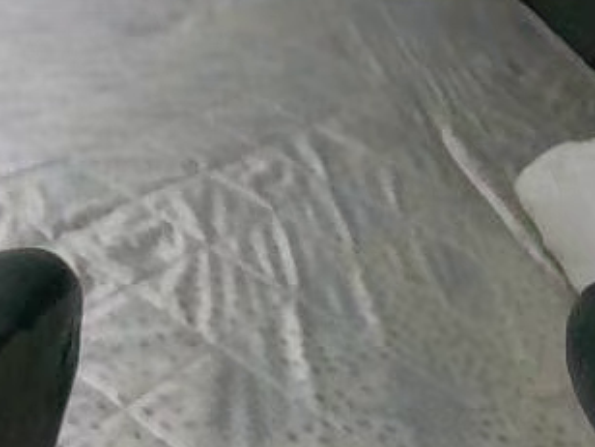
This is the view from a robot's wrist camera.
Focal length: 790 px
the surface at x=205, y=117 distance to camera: 89.0 cm
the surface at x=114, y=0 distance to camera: 112.3 cm
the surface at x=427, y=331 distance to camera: 65.7 cm
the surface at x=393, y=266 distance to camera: 72.6 cm
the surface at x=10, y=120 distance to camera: 81.0 cm
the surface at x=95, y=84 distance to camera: 91.0 cm
